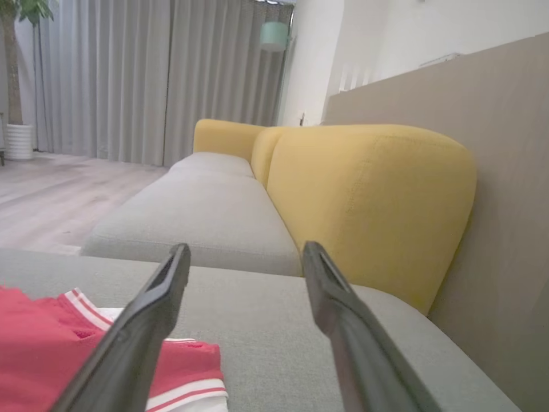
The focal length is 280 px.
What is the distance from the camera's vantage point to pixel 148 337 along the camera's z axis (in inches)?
2.76

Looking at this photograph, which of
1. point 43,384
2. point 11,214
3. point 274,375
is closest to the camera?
point 43,384

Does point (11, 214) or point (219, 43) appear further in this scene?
point (219, 43)

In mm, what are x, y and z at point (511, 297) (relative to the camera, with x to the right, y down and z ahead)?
(462, 180, 575)

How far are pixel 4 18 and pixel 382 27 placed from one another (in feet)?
11.397

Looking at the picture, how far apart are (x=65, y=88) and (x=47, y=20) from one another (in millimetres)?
746

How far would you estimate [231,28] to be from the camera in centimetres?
350.2

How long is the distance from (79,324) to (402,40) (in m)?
1.903

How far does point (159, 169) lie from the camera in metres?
3.526

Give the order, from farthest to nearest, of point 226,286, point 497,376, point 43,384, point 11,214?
point 11,214 → point 497,376 → point 226,286 → point 43,384

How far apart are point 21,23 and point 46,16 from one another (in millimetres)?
559

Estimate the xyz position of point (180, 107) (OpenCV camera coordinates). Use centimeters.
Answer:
(-121.3, -126.9, 361.3)

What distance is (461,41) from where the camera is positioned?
1189 millimetres

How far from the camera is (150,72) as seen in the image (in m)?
3.443

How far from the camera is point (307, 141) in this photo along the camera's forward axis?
1.058 m

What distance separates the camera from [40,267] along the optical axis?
0.381m

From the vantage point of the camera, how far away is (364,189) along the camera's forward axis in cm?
62.8

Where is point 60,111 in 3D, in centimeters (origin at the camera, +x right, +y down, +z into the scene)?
(-272.6, -121.5, 336.6)

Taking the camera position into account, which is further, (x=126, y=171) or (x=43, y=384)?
(x=126, y=171)

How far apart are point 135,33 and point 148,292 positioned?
4.168 meters

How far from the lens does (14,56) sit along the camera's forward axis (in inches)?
103.93

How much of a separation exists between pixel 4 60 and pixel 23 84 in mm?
330

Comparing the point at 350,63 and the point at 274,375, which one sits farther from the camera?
the point at 350,63
